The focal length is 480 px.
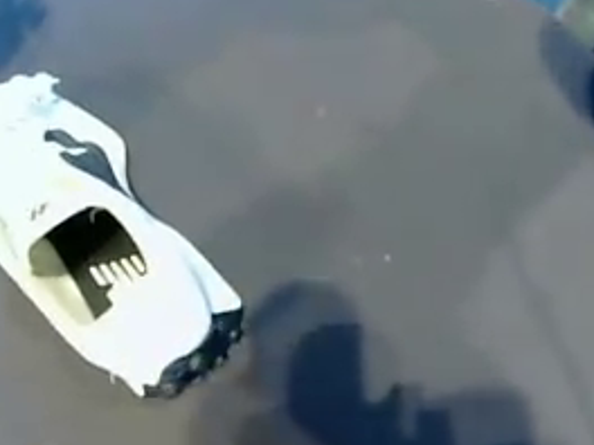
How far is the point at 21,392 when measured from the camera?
0.297m

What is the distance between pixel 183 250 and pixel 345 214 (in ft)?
0.364

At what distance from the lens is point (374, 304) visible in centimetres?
29.8

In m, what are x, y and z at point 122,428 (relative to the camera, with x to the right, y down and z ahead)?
(-0.122, 0.133, 0.285)

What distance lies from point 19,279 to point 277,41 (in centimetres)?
25.9

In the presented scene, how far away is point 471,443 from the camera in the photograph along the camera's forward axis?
0.872 feet

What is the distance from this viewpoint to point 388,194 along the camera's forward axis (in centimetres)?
32.0

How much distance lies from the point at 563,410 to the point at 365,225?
187 millimetres

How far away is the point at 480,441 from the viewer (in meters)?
0.266

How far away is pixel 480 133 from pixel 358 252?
13.0 centimetres

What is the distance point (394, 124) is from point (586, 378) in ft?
0.748

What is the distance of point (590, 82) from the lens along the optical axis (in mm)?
342

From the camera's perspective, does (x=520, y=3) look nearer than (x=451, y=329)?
No

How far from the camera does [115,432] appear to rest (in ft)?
0.933

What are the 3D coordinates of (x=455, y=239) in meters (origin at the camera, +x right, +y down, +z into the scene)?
(0.106, 0.010, 0.308)

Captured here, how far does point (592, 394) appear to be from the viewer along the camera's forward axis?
26.7cm

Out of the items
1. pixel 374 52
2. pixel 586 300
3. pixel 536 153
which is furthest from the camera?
pixel 374 52

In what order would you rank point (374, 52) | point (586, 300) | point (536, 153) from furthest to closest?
point (374, 52) → point (536, 153) → point (586, 300)

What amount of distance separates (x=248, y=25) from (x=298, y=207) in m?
0.170

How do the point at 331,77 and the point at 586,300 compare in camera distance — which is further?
the point at 331,77

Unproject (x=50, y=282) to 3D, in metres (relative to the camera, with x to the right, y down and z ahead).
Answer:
(-0.138, 0.028, 0.239)

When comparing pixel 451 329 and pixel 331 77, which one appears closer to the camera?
pixel 451 329

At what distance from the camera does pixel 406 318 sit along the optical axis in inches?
11.58
